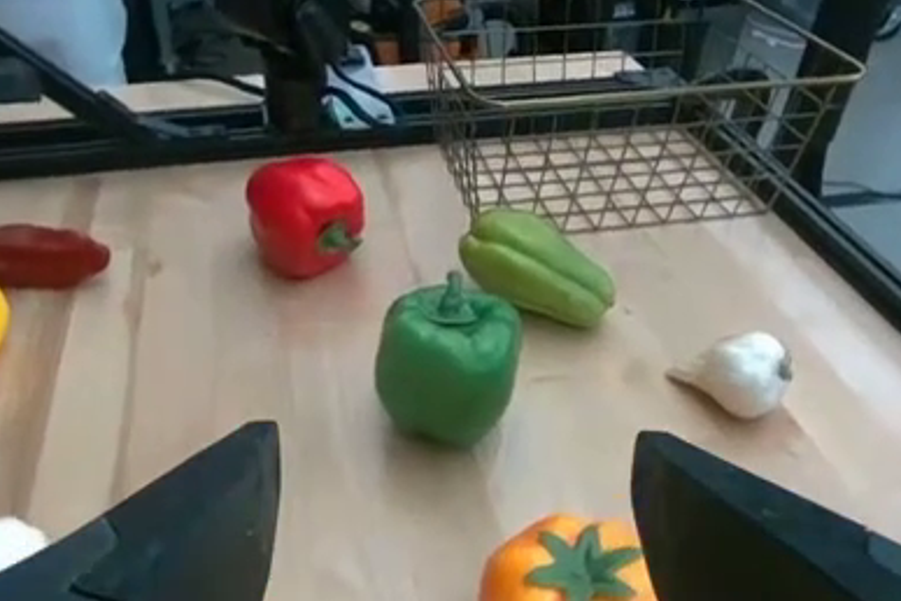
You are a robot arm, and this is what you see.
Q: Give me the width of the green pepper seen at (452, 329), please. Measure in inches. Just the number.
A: 2.8
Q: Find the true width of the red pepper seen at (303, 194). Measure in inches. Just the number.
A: 3.0
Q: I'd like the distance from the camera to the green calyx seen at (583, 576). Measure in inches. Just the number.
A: 11.4
